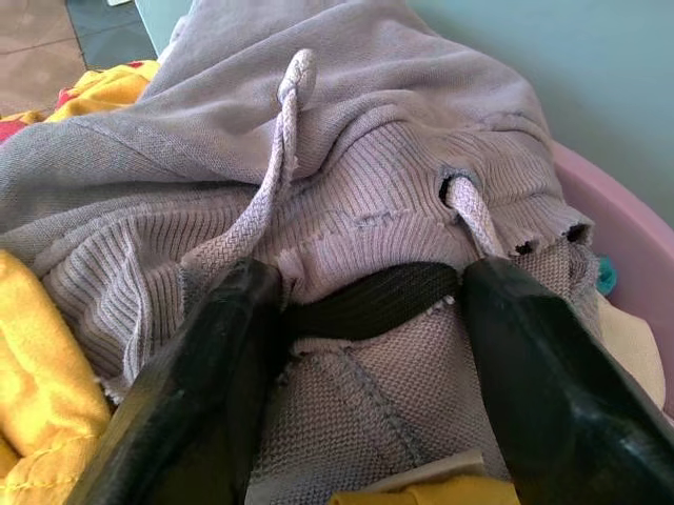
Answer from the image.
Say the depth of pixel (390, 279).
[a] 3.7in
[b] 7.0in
a
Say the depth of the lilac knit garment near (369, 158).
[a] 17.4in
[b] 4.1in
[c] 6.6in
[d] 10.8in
b
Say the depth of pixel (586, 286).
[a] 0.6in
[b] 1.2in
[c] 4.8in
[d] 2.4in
c
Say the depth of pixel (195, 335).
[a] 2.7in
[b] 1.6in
a
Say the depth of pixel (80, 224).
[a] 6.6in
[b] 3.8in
b
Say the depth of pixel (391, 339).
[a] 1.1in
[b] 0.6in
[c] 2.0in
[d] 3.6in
d
